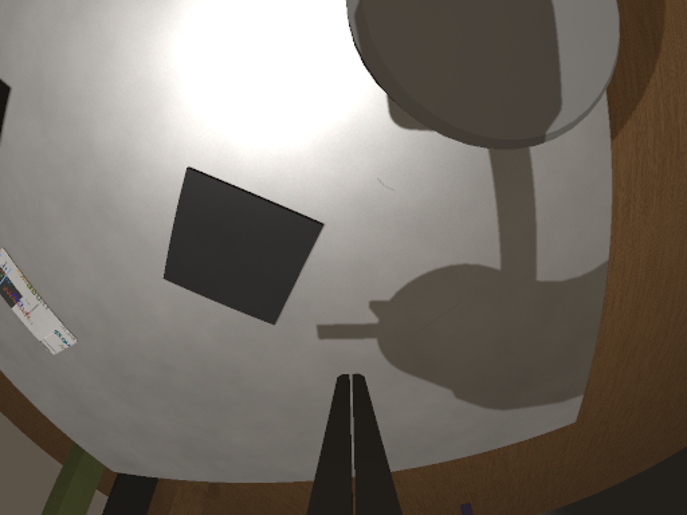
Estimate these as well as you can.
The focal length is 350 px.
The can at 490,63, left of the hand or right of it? right
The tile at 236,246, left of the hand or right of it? left
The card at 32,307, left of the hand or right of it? left
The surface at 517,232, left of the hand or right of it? right
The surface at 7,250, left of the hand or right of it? left
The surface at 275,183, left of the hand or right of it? left
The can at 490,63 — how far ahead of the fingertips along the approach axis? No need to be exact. 1 cm
